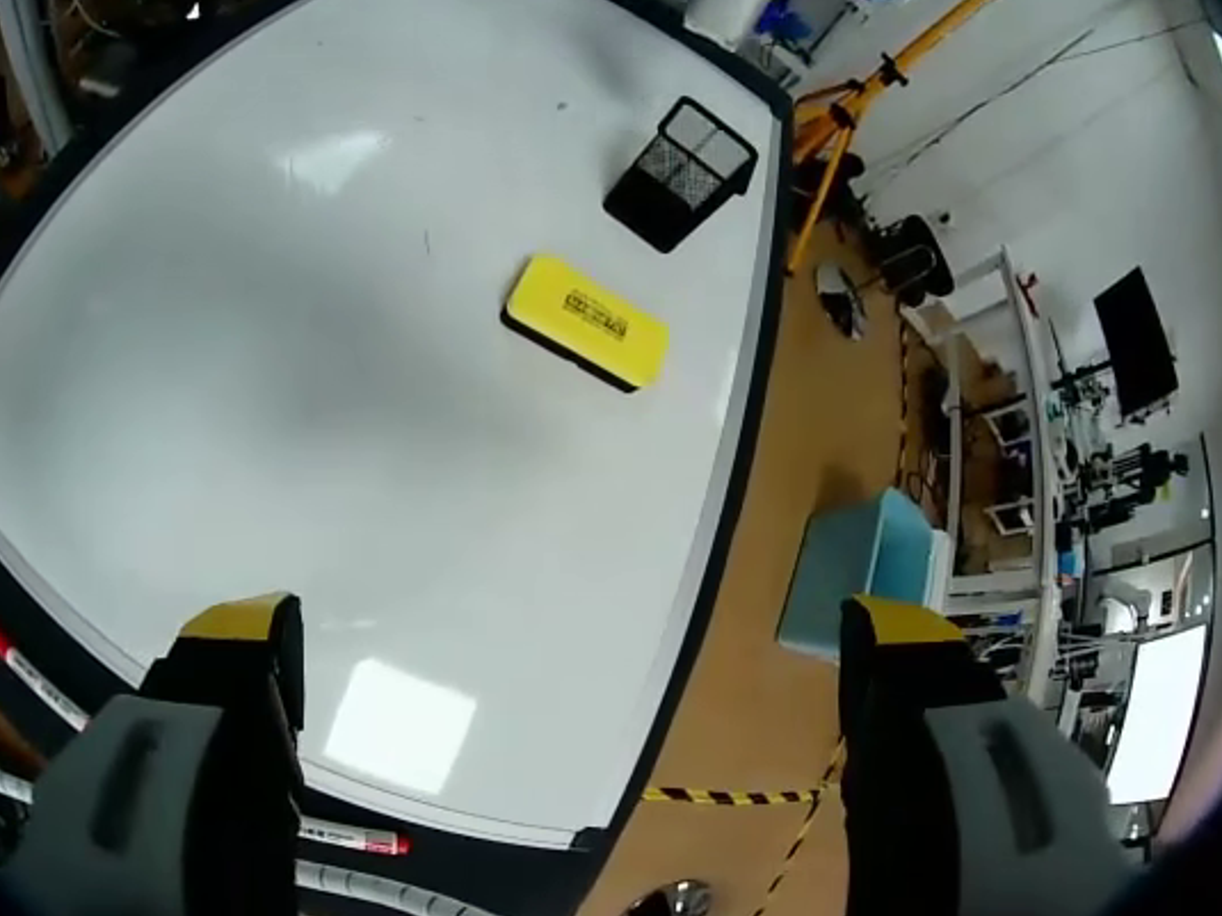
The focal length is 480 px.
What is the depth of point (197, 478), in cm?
20.8
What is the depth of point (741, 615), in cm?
122.9
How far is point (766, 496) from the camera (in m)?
1.38
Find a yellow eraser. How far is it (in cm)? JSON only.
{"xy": [556, 307], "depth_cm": 30.3}
